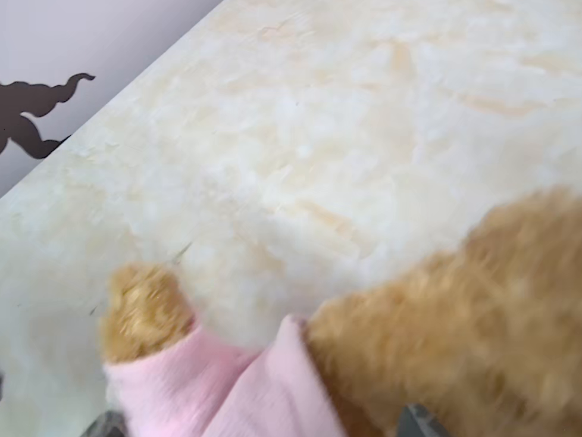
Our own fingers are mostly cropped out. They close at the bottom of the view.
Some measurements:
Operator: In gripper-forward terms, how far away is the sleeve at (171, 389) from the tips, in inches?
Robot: Roughly 1.7 inches
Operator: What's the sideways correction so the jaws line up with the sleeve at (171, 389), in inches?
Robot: Left: 1.3 inches
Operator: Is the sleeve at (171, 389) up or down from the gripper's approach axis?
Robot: Down
